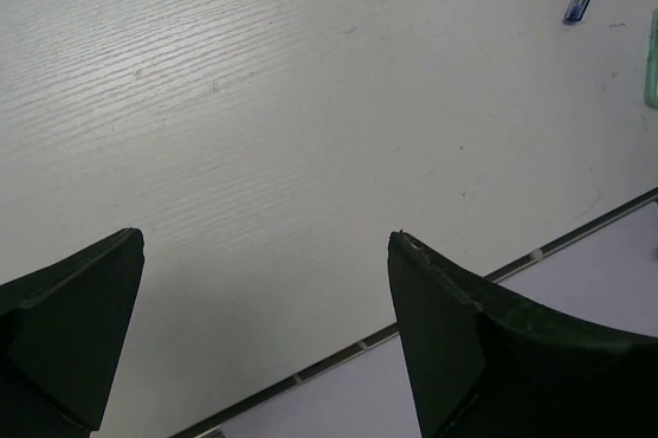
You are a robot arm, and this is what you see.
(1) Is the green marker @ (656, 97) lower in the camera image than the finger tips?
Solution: No
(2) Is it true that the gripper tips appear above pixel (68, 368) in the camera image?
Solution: Yes
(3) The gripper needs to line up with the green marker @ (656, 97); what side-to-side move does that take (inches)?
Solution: Right 12.5 in
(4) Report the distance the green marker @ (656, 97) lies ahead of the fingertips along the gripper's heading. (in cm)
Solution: 22.0 cm
